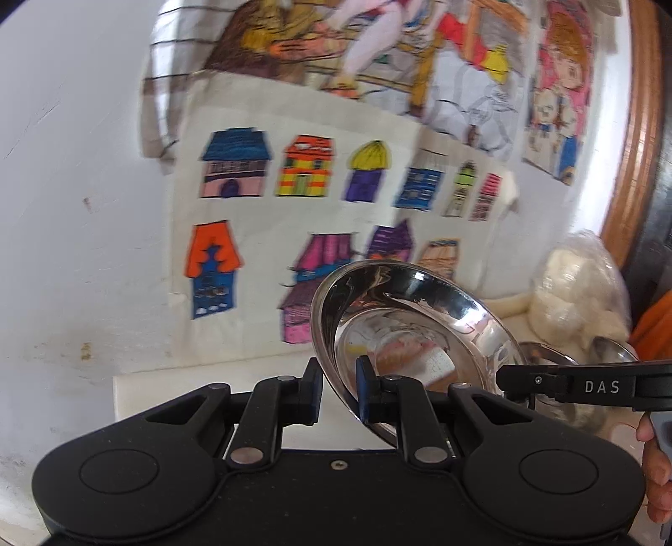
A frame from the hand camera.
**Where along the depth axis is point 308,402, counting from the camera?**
9.8 centimeters.

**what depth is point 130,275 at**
19.0 centimeters.

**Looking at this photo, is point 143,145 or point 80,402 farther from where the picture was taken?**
Point 80,402.

